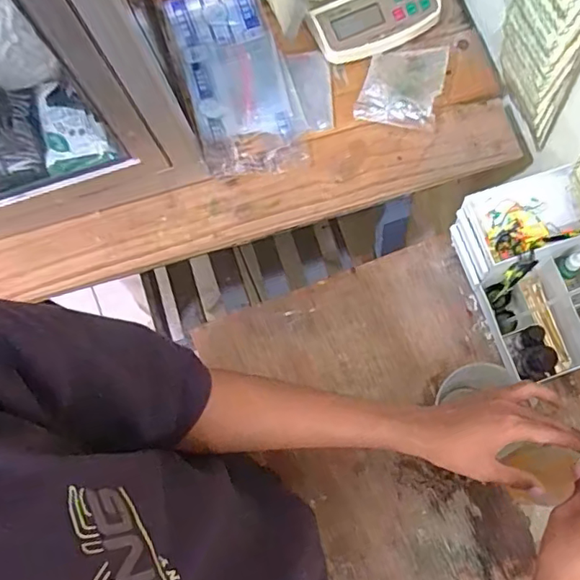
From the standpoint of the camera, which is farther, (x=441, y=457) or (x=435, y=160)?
(x=435, y=160)

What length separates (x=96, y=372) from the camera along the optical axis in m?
0.312

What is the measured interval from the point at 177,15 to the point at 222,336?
379 mm

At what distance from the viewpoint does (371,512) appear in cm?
58.8

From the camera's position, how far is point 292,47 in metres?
0.695

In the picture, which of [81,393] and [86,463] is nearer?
[86,463]

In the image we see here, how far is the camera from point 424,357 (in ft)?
2.075

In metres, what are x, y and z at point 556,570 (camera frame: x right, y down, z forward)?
(0.198, 0.210, 0.336)

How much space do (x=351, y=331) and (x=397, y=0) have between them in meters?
0.396

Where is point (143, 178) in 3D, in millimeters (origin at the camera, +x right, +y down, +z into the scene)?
(-146, -112, 624)

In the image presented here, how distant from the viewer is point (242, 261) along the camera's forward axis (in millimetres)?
1054

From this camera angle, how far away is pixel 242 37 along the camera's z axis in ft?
2.304

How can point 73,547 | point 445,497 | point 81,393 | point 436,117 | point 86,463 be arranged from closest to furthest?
point 73,547
point 86,463
point 81,393
point 445,497
point 436,117

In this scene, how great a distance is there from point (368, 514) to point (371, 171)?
407 millimetres

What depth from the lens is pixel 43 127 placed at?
2.031ft

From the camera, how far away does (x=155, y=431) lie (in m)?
0.367

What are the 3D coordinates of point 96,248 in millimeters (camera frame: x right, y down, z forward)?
(-202, -38, 642)

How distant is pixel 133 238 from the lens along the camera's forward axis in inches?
25.26

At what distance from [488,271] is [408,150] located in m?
0.175

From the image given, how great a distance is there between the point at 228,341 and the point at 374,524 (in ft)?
0.934

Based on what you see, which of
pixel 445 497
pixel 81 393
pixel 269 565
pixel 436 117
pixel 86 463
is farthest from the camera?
pixel 436 117

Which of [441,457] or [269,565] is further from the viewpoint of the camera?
[441,457]

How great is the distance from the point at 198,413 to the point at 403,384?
293 millimetres
